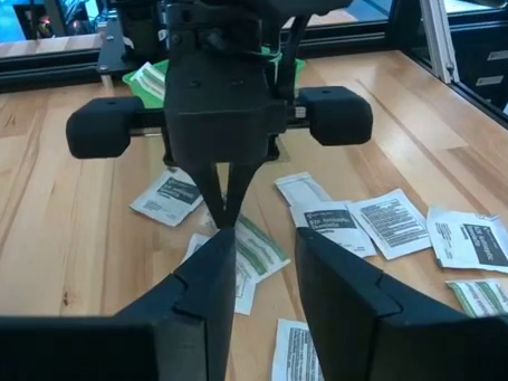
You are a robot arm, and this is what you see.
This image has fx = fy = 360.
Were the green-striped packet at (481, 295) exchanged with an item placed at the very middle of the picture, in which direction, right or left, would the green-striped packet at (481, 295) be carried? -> left
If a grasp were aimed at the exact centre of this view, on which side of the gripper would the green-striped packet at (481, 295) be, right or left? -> right
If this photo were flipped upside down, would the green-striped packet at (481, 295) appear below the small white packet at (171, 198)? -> no
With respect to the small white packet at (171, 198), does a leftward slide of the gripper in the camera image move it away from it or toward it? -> toward it
